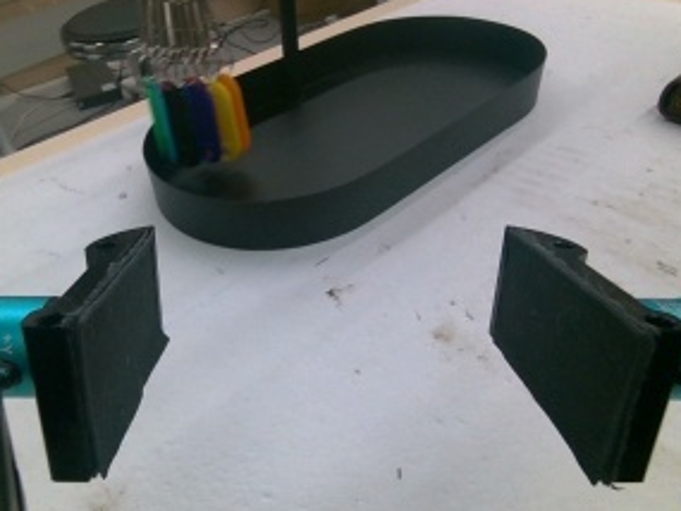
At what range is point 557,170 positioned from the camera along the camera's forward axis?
305mm

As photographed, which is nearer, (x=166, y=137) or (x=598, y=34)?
(x=166, y=137)

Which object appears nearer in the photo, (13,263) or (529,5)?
(13,263)

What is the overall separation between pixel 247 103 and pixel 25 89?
225.1cm

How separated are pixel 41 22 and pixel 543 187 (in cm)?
174.7

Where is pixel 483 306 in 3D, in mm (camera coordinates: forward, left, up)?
(228, -60, -22)

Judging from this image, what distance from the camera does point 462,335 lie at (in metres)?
0.216

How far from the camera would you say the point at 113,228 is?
11.10 inches

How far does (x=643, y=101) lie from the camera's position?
1.197ft

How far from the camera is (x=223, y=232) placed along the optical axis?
0.842 ft

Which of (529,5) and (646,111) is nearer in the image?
(646,111)

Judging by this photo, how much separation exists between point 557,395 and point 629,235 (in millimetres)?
198

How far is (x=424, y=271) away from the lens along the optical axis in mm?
246

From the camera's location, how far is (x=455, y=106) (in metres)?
0.373

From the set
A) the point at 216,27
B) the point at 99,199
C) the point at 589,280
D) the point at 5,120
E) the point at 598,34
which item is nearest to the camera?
the point at 589,280

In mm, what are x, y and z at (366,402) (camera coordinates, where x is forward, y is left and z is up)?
(194, -9, -54)

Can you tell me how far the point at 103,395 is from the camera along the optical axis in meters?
0.075

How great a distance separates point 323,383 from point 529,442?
0.240 feet

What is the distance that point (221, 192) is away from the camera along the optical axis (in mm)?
300

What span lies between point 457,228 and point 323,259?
0.070m

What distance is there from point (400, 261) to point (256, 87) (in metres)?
0.191

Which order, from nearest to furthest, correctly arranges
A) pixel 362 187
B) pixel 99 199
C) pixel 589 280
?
pixel 589 280 → pixel 362 187 → pixel 99 199

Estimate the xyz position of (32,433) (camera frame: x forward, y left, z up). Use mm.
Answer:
(185, 117, -68)
